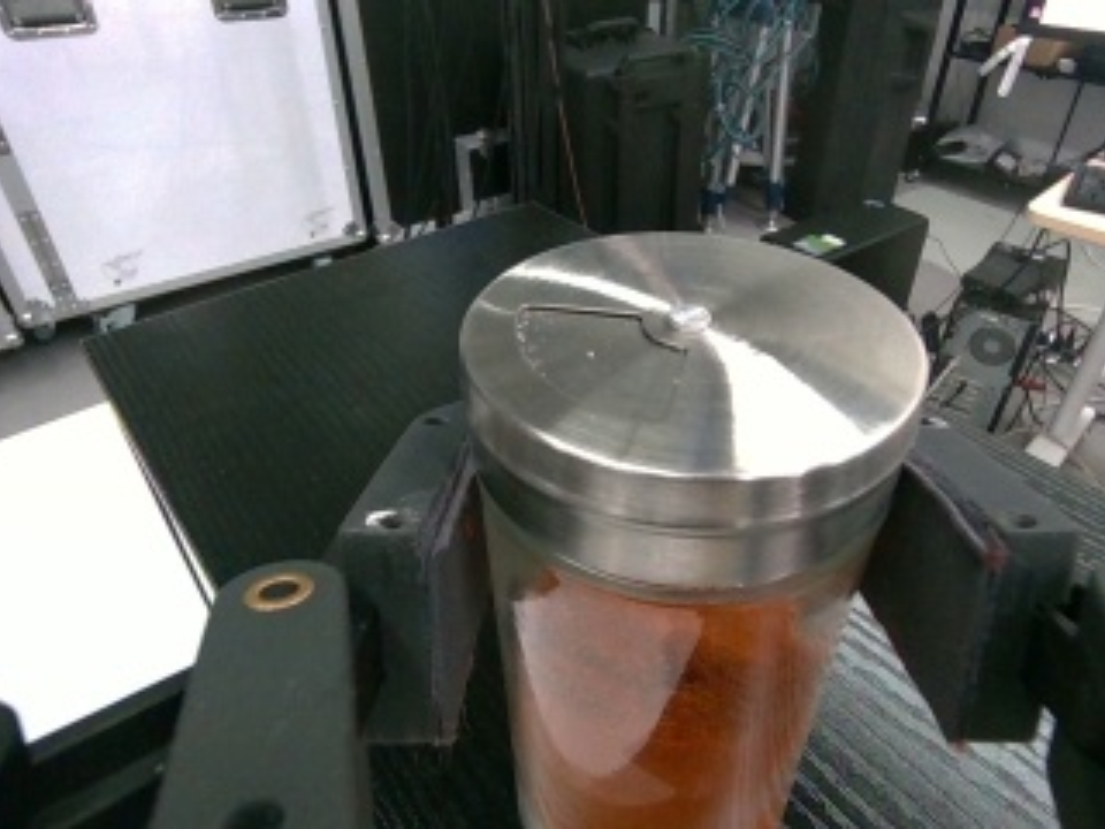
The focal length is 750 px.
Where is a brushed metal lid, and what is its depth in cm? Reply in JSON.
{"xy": [695, 371], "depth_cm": 7.2}
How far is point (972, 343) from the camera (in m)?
1.45
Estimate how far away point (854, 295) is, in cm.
8.4
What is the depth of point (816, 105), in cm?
216.0
